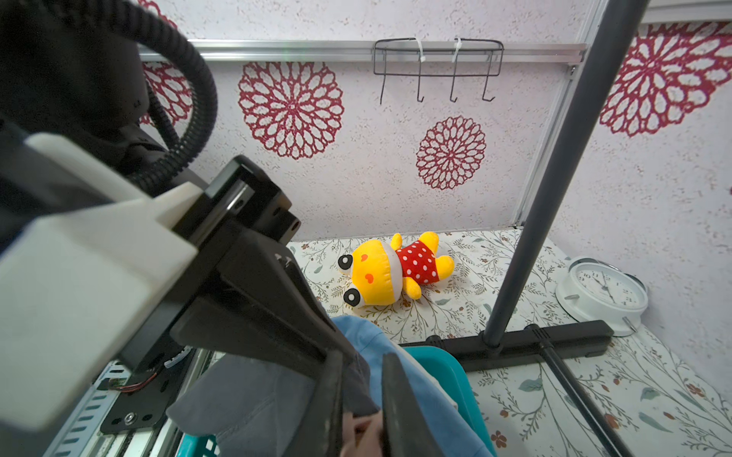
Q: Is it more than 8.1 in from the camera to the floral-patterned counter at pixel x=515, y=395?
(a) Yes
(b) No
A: (a) Yes
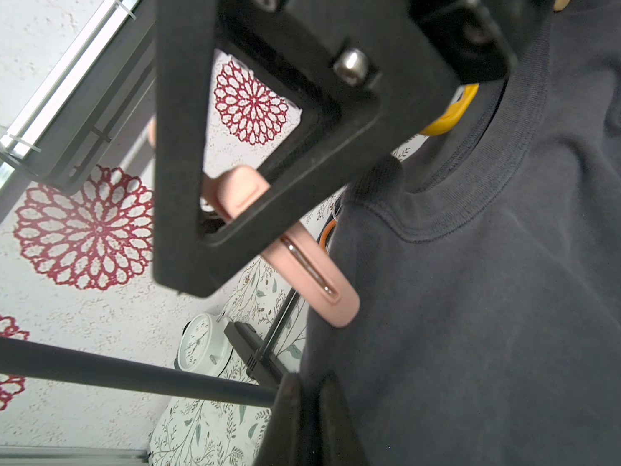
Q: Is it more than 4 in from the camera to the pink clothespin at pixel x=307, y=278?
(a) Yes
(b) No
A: (b) No
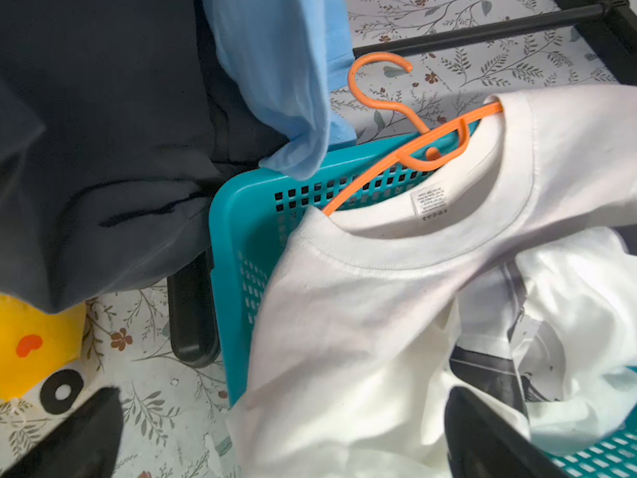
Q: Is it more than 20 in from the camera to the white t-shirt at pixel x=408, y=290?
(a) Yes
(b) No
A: (b) No
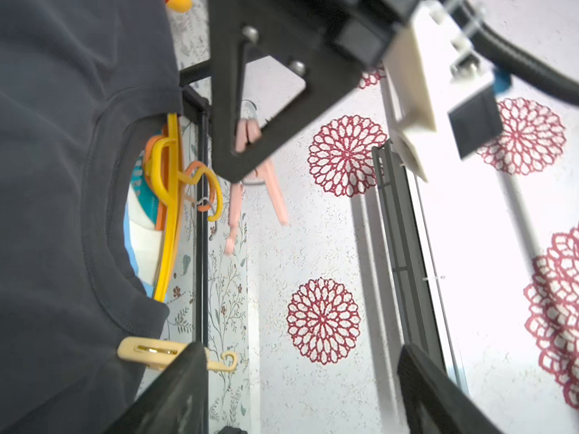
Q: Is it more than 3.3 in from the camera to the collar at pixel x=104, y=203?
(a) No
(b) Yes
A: (b) Yes
